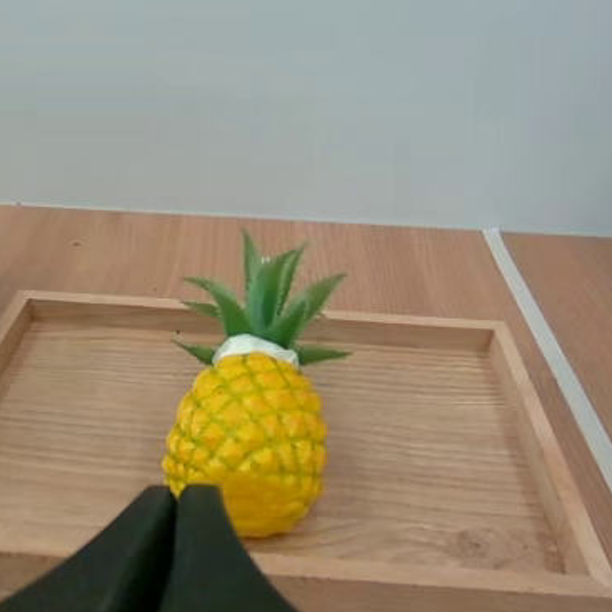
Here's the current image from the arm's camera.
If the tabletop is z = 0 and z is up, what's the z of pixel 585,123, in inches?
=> 3.2 inches
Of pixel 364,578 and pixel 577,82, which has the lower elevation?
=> pixel 364,578
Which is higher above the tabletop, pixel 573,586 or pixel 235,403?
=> pixel 235,403
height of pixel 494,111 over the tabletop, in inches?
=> 3.4 inches
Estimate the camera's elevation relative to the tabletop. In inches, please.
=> 8.5 inches
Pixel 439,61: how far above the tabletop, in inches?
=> 4.6 inches
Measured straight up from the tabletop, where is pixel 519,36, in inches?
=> 5.2 inches
